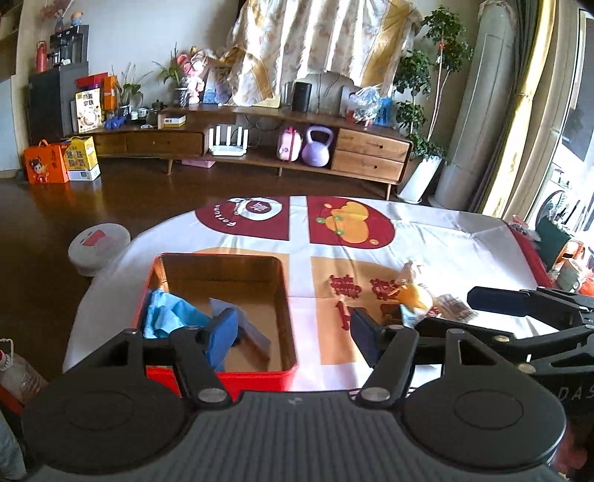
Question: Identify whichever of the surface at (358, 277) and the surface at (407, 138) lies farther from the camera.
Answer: the surface at (407, 138)

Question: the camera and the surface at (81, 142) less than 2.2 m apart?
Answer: yes

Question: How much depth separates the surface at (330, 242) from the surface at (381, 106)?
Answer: 1.09 m

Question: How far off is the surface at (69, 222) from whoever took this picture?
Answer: 1.24 m

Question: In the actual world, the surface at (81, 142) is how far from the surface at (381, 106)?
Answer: 2.08 m

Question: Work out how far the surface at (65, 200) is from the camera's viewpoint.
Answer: 1.38 m

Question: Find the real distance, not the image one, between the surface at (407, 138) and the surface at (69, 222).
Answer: 2.22 m

